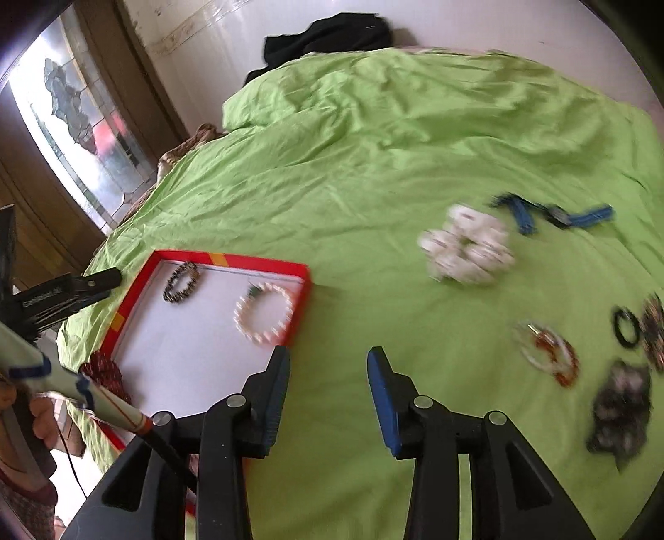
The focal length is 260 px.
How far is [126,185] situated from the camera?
0.752 m

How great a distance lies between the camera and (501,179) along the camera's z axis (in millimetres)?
284

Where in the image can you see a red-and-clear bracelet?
(548,348)

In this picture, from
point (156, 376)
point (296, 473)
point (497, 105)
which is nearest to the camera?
point (296, 473)

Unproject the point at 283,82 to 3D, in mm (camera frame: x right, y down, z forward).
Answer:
(-95, -436, 409)

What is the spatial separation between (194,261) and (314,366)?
0.724 ft

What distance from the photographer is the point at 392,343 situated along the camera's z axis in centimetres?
21.1

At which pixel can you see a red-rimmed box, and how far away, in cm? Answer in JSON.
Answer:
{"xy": [257, 263], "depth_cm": 27.0}

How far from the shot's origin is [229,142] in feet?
1.558

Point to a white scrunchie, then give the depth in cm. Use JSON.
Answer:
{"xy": [467, 247], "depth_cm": 21.3}

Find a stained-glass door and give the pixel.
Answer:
(79,121)

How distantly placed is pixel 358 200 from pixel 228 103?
0.521 m

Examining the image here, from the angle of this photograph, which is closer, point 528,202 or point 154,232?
point 528,202

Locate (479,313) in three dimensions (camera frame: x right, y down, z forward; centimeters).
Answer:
(14.0, 2.4, 20.4)

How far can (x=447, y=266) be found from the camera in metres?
0.211

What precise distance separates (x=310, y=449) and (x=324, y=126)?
48.2cm

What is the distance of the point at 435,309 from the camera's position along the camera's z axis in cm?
21.8

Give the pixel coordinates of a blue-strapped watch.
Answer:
[554, 215]

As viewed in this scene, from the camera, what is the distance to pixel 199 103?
0.813 m

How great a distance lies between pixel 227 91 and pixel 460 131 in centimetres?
91.3

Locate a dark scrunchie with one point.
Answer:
(621, 413)

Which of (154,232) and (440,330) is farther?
(154,232)

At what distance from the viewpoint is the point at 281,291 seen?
26.2 cm
